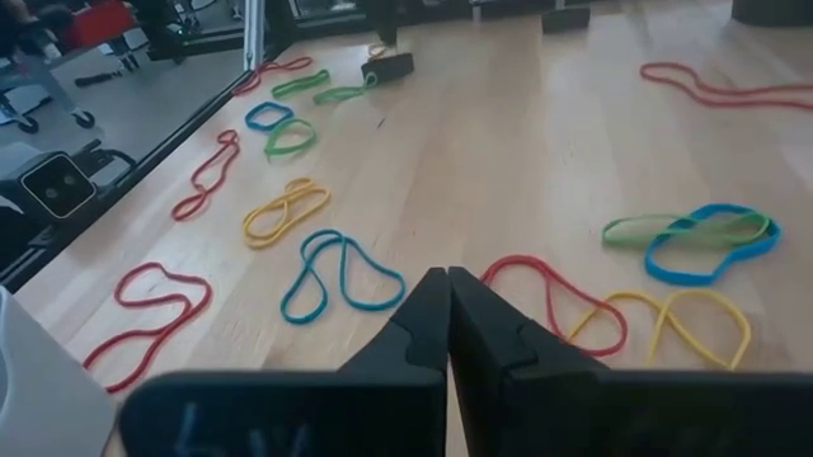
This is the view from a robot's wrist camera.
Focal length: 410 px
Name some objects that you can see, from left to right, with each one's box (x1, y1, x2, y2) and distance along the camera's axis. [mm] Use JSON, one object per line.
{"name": "red rubber band", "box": [171, 129, 240, 221], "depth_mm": 346}
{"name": "red rubber band", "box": [232, 56, 314, 96], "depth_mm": 552}
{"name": "yellow rubber band", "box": [243, 178, 330, 249], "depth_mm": 331}
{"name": "green rubber band", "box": [264, 118, 318, 159], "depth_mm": 386}
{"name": "green rubber band", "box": [271, 70, 330, 99], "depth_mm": 497}
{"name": "blue rubber band", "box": [281, 228, 406, 325], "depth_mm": 279}
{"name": "green rubber band", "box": [314, 72, 377, 105], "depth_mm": 464}
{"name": "red rubber band", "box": [480, 255, 629, 357], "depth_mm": 222}
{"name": "green rubber band", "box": [601, 212, 771, 248], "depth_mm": 222}
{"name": "red rubber band", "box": [640, 62, 813, 110], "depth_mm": 366}

